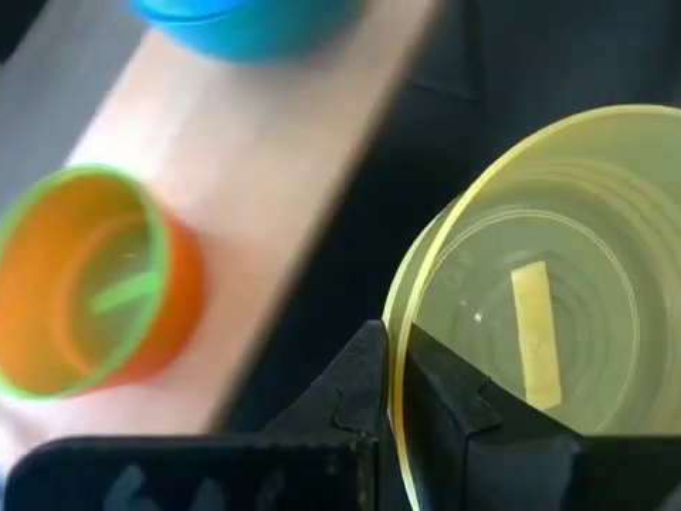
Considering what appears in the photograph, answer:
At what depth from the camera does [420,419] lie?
7.8cm

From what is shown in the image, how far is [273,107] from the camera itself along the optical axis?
277 mm

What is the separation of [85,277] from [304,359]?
0.179 meters

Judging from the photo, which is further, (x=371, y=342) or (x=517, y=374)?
(x=517, y=374)

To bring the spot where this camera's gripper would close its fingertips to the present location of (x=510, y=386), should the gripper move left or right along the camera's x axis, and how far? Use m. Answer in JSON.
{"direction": "right", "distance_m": 0.041}

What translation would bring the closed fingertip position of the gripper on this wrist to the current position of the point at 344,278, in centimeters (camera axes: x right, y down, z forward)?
(-0.9, 0.0, 27.9)

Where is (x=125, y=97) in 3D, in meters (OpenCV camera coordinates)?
(-0.149, -0.110, 0.321)

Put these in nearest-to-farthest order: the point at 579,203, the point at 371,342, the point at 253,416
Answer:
1. the point at 371,342
2. the point at 579,203
3. the point at 253,416

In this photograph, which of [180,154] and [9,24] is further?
[9,24]

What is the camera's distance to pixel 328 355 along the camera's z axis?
14.70 inches

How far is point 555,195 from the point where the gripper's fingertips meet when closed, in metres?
0.068

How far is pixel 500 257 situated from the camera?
0.140 meters

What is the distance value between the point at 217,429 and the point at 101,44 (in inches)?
85.44

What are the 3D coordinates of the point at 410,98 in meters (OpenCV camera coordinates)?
(0.064, -0.143, 0.419)

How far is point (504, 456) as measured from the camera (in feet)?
0.152

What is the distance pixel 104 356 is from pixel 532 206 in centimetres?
22.1

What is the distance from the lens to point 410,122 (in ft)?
1.349

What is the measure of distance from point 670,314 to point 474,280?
0.062 m

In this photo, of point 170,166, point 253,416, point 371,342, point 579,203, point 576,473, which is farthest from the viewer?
point 253,416

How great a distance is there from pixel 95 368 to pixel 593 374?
0.751ft

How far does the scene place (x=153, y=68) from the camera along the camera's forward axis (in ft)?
1.050

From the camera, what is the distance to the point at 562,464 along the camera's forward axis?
0.118 feet

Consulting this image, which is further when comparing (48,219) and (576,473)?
(48,219)

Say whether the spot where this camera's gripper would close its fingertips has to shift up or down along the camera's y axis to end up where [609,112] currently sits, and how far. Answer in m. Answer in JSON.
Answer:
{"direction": "up", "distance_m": 0.053}

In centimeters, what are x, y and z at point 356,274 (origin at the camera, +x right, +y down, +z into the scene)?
(1.4, 1.6, 38.6)

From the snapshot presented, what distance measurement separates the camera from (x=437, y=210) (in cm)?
37.9

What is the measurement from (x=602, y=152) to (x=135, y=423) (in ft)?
0.814
